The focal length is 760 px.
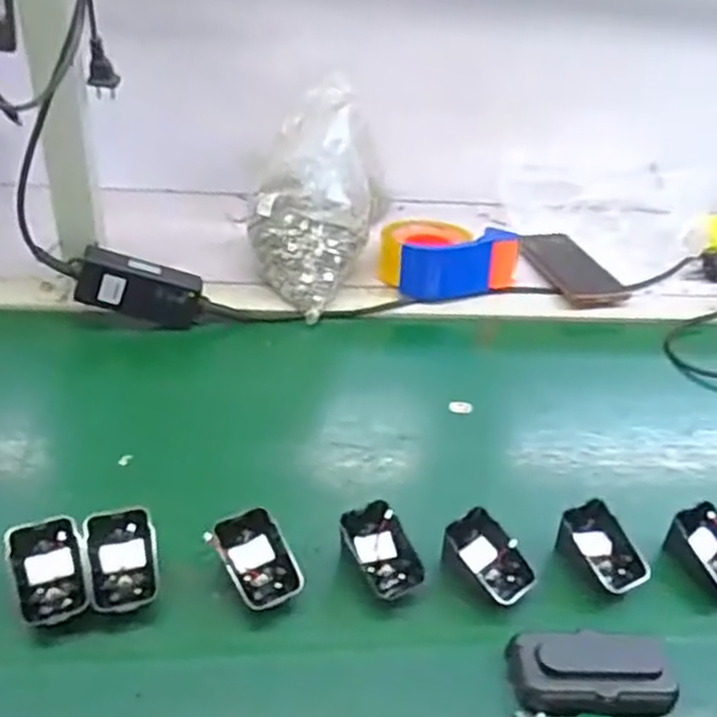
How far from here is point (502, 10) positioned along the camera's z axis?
42.06 inches

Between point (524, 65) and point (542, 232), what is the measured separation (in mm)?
257

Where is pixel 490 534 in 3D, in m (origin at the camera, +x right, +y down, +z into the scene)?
(0.100, 0.133, 0.571)

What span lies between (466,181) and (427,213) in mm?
123

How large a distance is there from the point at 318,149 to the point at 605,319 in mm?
379

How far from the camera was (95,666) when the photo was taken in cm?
48.9

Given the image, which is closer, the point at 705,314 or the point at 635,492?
the point at 635,492

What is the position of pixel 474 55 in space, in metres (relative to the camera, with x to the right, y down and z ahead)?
(0.165, -0.428, 1.087)

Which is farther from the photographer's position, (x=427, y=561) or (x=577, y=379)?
(x=577, y=379)

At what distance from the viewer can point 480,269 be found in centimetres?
86.0

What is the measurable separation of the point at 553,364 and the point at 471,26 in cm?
52.1

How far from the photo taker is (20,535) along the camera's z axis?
0.513 m

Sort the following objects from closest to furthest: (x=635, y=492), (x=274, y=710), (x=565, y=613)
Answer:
(x=274, y=710), (x=565, y=613), (x=635, y=492)

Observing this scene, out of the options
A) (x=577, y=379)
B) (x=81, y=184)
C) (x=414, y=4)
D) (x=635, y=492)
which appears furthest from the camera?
(x=414, y=4)

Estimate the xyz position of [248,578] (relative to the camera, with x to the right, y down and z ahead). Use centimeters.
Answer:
(-7.7, 15.2, 52.8)

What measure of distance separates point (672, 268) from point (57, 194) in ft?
2.354

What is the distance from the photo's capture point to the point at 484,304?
2.858 ft

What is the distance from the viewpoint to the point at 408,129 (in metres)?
1.111

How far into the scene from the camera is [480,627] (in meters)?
0.538

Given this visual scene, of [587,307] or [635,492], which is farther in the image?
[587,307]

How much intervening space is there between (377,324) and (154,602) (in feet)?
1.417

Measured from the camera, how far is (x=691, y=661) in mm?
510

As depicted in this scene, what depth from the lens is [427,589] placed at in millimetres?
559
